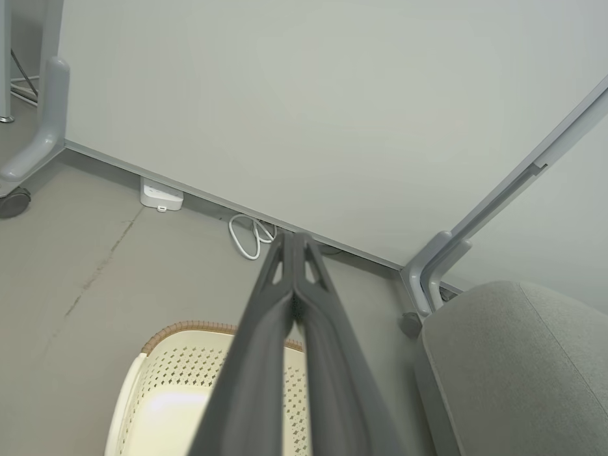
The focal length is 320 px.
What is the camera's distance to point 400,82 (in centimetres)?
60.3

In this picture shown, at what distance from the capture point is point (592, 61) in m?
0.586

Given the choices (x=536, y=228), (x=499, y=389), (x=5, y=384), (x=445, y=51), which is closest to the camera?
(x=5, y=384)

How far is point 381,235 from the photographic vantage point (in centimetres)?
85.7

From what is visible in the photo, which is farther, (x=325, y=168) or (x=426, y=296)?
(x=426, y=296)

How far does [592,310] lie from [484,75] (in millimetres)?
502

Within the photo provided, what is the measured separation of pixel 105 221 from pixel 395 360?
72.4cm

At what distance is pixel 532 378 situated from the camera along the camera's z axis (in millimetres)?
466

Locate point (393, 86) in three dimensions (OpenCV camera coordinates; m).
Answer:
(0.174, -0.275, 0.609)

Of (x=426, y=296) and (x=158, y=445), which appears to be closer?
(x=158, y=445)

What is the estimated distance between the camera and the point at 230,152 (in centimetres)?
68.4

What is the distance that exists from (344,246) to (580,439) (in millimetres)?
583

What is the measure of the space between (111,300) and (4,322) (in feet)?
0.470

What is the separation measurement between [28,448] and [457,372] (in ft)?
2.121

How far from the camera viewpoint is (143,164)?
69.2cm

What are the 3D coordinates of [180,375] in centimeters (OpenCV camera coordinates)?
(-18.2, 21.9, 46.8)

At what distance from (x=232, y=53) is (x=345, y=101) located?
0.231 meters

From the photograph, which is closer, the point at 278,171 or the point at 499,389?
the point at 499,389

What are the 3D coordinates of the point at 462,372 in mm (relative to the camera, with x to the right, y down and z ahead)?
(283, 258, 565)

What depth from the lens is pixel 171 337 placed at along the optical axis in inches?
15.79

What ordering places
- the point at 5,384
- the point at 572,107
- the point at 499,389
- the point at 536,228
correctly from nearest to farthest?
the point at 5,384 < the point at 499,389 < the point at 572,107 < the point at 536,228

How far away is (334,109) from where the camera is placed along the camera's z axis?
0.633 metres

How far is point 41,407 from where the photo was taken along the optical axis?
1.310ft
